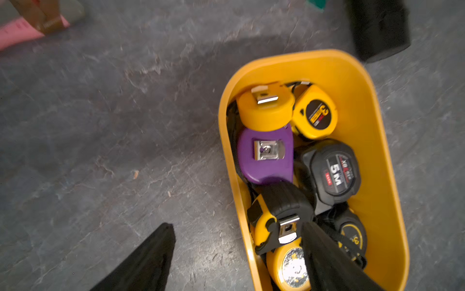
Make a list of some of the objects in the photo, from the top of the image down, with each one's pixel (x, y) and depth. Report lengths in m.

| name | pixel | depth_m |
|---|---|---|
| black cylindrical object | [380, 29] | 0.211 |
| yellow tape measure | [268, 107] | 0.154 |
| yellow tape measure | [314, 116] | 0.195 |
| yellow plastic bin | [360, 125] | 0.183 |
| purple tape measure | [264, 157] | 0.174 |
| black tape measure | [327, 171] | 0.181 |
| black tape measure | [276, 216] | 0.153 |
| black tape measure | [345, 227] | 0.185 |
| yellow tape measure | [286, 266] | 0.176 |

